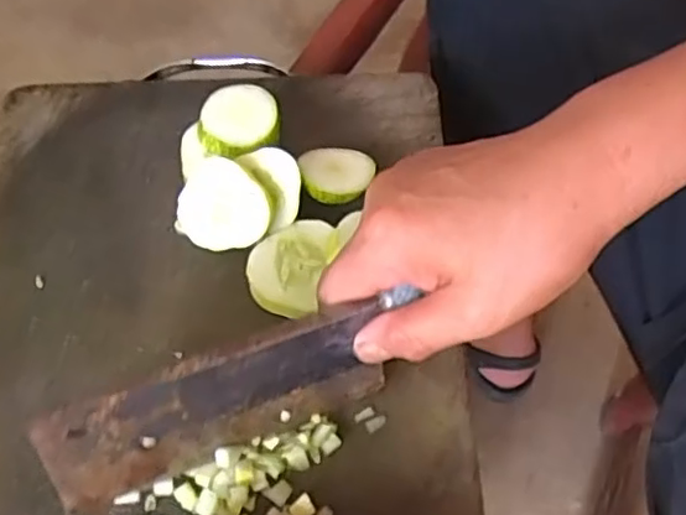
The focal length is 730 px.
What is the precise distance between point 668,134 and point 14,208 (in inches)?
13.66

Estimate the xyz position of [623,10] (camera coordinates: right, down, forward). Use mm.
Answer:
(172, -152, 449)

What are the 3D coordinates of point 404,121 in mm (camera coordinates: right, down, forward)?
(38, -85, 457)

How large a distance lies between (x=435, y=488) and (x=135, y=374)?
161mm

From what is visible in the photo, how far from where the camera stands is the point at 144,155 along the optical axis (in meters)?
0.444

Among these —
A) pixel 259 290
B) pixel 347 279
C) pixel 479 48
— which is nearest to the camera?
pixel 347 279

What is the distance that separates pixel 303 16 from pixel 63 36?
0.331 metres

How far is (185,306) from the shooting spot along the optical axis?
396 millimetres

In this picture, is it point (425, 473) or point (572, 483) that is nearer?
point (425, 473)

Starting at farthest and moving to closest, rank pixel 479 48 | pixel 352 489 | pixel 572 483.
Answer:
pixel 572 483, pixel 479 48, pixel 352 489

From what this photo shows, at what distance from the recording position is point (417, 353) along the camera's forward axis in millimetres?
295

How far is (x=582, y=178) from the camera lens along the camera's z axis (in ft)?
0.851

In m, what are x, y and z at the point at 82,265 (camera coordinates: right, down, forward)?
(-0.145, 0.004, 0.408)

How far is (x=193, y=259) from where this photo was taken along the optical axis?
406 millimetres

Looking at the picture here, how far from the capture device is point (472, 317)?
27.5 cm

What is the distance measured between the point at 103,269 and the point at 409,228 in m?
0.208

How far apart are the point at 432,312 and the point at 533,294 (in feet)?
0.127

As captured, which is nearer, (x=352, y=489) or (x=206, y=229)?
(x=352, y=489)

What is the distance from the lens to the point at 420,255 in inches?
10.69

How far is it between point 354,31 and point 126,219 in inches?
9.30

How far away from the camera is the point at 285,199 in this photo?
1.324 ft

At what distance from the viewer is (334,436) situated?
0.356 meters
